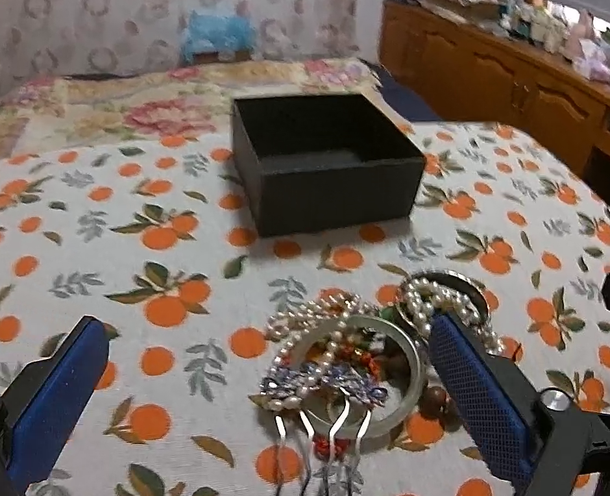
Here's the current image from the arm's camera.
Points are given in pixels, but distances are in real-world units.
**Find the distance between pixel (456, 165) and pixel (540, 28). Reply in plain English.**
approx 1.667 meters

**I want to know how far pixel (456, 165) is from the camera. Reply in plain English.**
Maybe 0.398 meters.

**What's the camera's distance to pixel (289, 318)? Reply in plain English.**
I'd say 0.237 meters.

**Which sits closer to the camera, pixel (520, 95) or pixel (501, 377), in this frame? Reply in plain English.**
Looks like pixel (501, 377).

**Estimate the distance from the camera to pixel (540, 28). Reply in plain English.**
1.418 meters or so.

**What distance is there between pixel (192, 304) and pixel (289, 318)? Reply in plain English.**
It's about 0.060 meters.

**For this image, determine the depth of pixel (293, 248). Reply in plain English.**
Maybe 0.286 meters.

